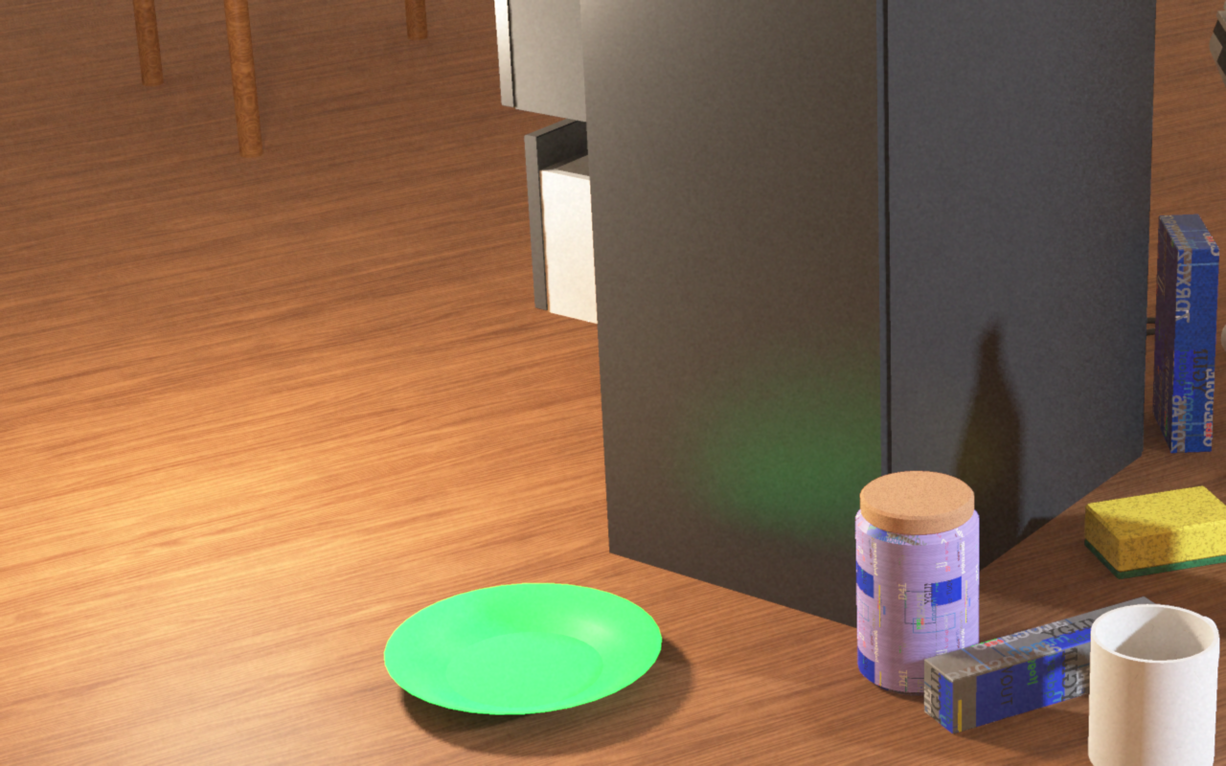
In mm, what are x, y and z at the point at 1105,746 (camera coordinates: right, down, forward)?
(331, 244, 1807)

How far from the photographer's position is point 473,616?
2046 mm

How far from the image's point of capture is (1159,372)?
2336 mm

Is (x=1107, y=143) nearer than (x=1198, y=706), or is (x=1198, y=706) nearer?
(x=1198, y=706)

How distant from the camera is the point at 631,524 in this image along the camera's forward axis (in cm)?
214.1

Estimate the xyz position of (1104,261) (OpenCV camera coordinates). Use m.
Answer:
(0.397, -0.098, 2.167)

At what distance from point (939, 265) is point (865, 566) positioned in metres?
0.230

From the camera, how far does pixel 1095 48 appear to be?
2.081 m

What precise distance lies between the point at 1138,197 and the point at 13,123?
1705 mm

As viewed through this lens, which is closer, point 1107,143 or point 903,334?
point 903,334

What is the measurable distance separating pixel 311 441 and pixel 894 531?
706mm

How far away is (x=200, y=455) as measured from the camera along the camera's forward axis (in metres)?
2.391

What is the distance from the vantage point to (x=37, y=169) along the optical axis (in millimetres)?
3211

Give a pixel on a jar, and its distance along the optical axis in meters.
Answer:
(915, 575), 1.884 meters

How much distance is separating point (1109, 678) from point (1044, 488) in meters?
0.396

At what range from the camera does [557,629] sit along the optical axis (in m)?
2.036

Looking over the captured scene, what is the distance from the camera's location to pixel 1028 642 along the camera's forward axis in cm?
190.4

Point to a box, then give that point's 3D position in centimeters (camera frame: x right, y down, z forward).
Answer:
(1185, 332), at (48.0, -4.2, 225.3)
